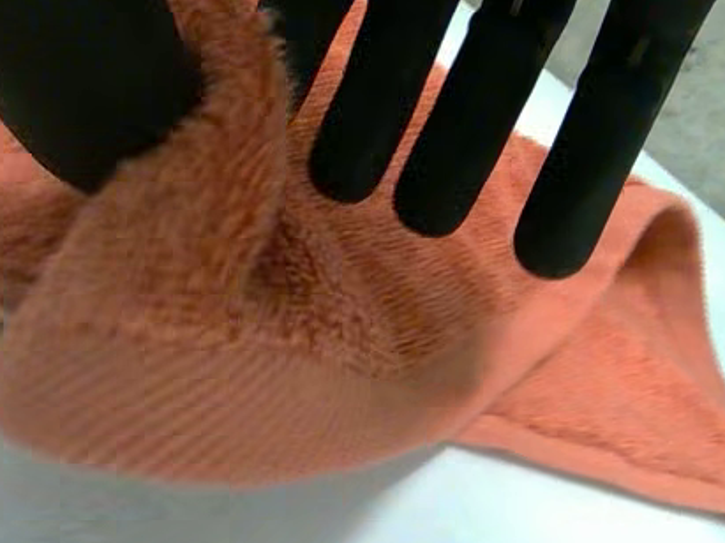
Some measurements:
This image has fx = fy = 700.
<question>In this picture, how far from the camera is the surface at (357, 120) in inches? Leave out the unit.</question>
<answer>5.2</answer>
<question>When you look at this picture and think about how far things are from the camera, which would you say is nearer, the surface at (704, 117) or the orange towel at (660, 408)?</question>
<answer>orange towel at (660, 408)</answer>
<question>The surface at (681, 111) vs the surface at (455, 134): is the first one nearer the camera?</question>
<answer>no</answer>
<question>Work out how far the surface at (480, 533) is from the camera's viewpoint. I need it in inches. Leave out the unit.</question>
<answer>5.2</answer>
